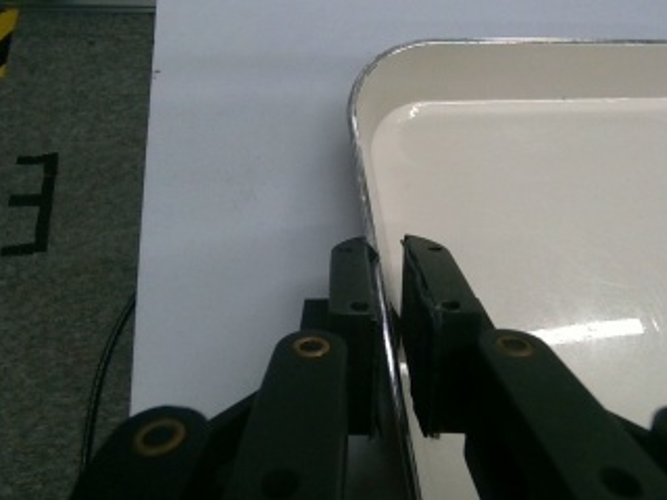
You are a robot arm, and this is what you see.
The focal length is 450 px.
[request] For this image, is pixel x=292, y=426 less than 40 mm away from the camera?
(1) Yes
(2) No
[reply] (2) No
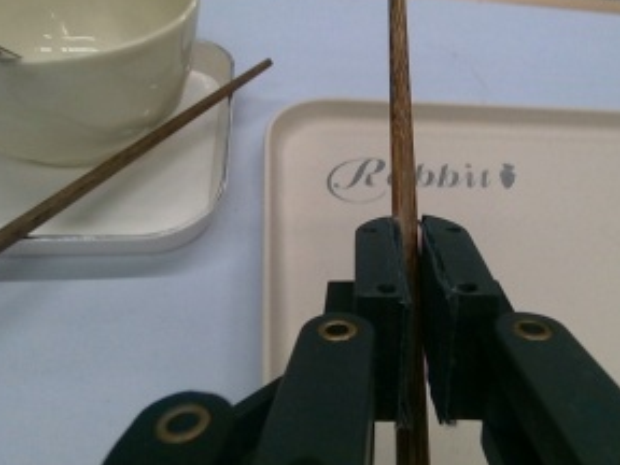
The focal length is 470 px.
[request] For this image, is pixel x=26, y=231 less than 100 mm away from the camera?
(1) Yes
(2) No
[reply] (2) No
